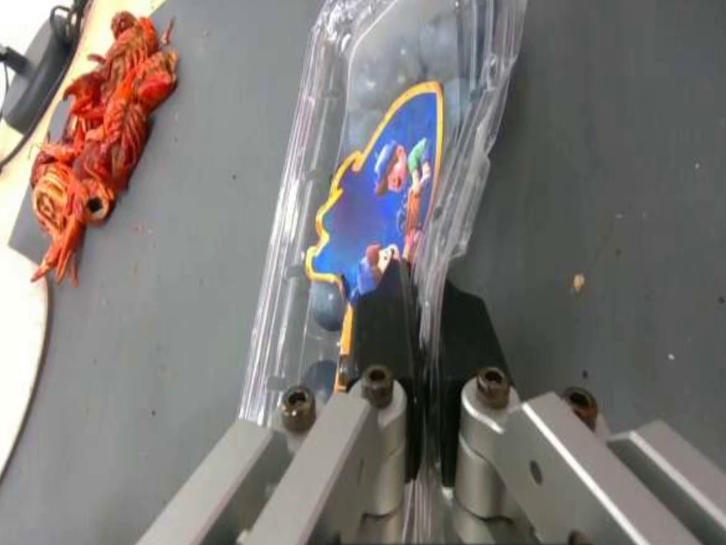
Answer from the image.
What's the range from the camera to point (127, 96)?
Depth: 0.350 meters.

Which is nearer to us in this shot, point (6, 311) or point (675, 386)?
Point (675, 386), it seems.

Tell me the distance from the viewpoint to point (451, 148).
Depth: 0.135 meters.

